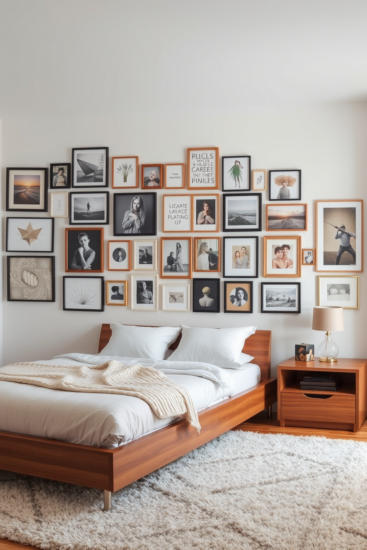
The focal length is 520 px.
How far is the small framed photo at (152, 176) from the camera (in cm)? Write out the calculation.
Opposite edges: (152, 164), (152, 189)
True size ≈ 23.1 cm
Size in pixels = 189 - 164 = 25 px
Distance = focal length * true size / size in pixels = 520 * 23.1 / 25 = 480.5 cm
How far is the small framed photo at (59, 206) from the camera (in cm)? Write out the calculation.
Opposite edges: (59, 192), (59, 217)
True size ≈ 24.5 cm
Size in pixels = 217 - 192 = 25 px
Distance = focal length * true size / size in pixels = 520 * 24.5 / 25 = 509.6 cm
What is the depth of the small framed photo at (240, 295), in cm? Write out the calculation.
Opposite edges: (238, 281), (238, 313)
True size ≈ 28.5 cm
Size in pixels = 313 - 281 = 32 px
Distance = focal length * true size / size in pixels = 520 * 28.5 / 32 = 463.1 cm
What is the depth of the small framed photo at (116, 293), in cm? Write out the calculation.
Opposite edges: (117, 280), (117, 305)
True size ≈ 23.8 cm
Size in pixels = 305 - 280 = 25 px
Distance = focal length * true size / size in pixels = 520 * 23.8 / 25 = 495.0 cm
